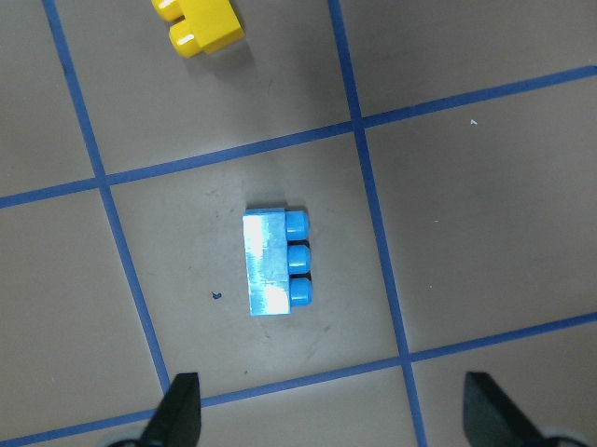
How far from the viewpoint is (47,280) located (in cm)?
41.5

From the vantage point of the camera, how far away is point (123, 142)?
1.287 feet

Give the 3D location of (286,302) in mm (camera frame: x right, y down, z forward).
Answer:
(-13, 70, 393)

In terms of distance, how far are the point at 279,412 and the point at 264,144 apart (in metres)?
0.271

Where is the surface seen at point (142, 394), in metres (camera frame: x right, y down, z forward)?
(-0.161, 0.172, 0.439)

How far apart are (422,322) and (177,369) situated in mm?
249

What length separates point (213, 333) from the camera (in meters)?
0.429

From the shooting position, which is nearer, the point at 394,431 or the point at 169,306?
the point at 169,306

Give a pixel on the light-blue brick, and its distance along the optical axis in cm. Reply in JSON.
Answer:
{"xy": [274, 262], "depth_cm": 38.6}

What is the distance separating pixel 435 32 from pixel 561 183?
0.611 ft

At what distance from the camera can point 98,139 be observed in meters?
0.391

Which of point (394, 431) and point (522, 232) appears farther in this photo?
point (394, 431)

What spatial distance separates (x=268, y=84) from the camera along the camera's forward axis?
386 millimetres

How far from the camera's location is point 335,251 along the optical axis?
41.7cm

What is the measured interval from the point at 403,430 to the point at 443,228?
0.218 metres

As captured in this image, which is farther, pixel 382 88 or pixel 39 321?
pixel 39 321

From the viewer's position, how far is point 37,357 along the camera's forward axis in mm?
429

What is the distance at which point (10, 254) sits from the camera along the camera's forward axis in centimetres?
40.9
